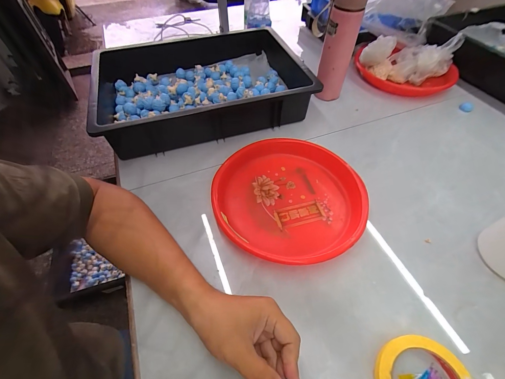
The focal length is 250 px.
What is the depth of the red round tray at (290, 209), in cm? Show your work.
Edges: (210, 201), (368, 201)
Actual size: about 27.6 cm
Size in the image = 368 - 210 = 158 px
Depth = focal length * actual size / size in the image = 250 * 27.6 / 158 = 43.7 cm
